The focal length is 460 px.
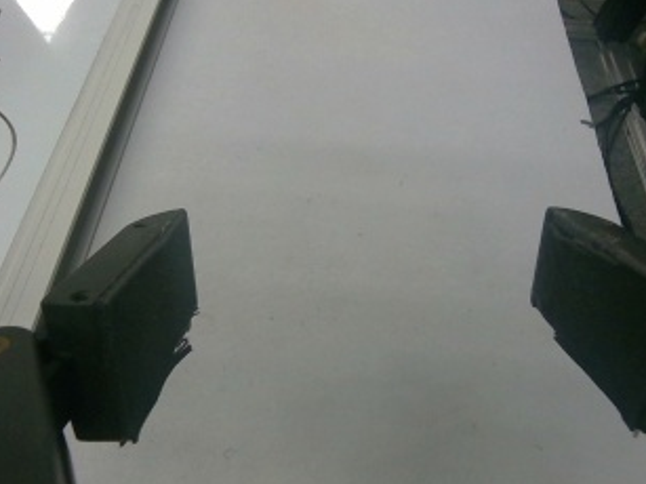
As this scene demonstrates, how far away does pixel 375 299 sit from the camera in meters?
0.14

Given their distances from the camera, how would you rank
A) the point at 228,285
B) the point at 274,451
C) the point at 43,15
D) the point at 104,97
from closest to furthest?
the point at 274,451 → the point at 228,285 → the point at 104,97 → the point at 43,15

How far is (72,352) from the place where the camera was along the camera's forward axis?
0.07m

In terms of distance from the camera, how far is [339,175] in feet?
0.55

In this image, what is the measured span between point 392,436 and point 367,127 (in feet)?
0.37

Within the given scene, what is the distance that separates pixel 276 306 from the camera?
5.62 inches

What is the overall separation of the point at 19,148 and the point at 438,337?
157 millimetres

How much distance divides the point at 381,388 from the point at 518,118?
12.3 cm

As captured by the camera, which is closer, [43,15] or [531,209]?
[531,209]

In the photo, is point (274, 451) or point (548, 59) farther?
point (548, 59)

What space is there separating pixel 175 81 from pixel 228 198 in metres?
0.07

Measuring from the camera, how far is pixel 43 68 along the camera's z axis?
0.18m

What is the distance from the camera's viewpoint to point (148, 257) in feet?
0.26

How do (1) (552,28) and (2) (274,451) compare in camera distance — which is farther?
(1) (552,28)

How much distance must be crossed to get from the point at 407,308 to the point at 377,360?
0.02 m

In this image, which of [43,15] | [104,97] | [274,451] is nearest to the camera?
[274,451]

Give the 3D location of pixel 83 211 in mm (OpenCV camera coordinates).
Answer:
(-78, -10, 149)

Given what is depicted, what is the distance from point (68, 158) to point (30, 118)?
0.03 meters

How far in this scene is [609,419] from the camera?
0.418ft

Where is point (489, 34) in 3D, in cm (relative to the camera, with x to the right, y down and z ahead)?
(7.7, -9.6, 20.9)

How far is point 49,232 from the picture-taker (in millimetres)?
141

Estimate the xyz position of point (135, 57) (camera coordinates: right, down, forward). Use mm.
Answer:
(-75, -74, 183)

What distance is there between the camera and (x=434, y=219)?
15.9cm
